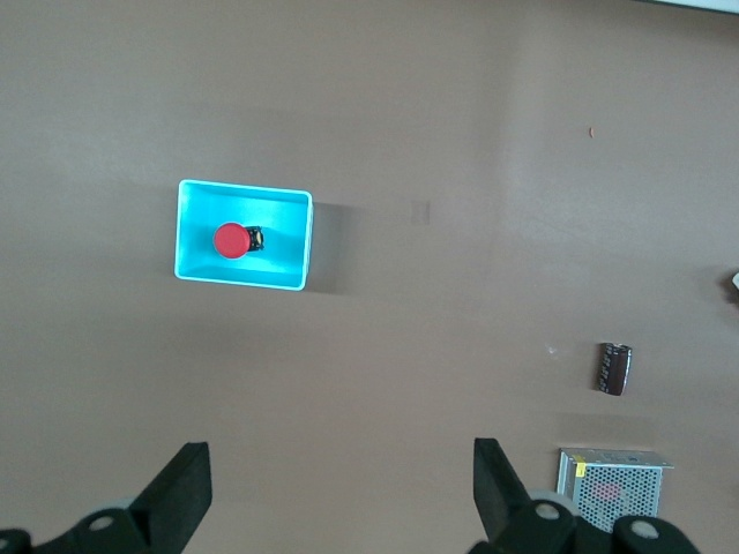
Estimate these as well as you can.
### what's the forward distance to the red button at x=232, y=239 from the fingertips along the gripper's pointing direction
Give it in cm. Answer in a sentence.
In the gripper's forward direction, the gap from the tips to the red button at x=232, y=239 measures 32.7 cm.

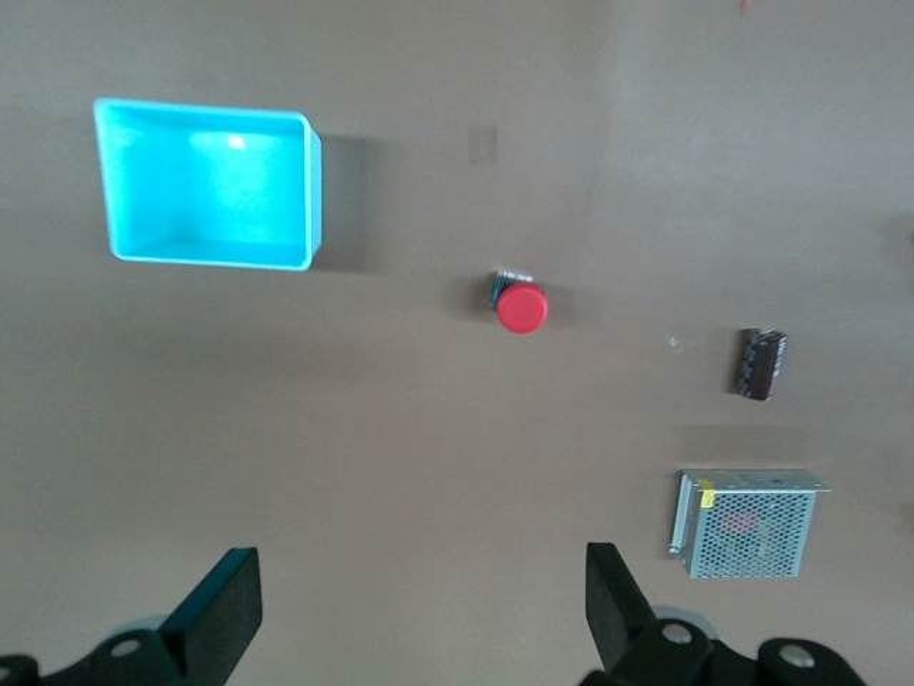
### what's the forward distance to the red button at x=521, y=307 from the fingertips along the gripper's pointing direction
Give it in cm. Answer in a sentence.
In the gripper's forward direction, the gap from the tips to the red button at x=521, y=307 measures 26.3 cm.

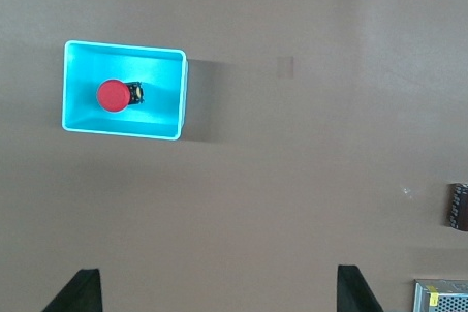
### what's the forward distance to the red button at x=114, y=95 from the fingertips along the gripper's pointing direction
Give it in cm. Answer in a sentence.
In the gripper's forward direction, the gap from the tips to the red button at x=114, y=95 measures 31.9 cm.

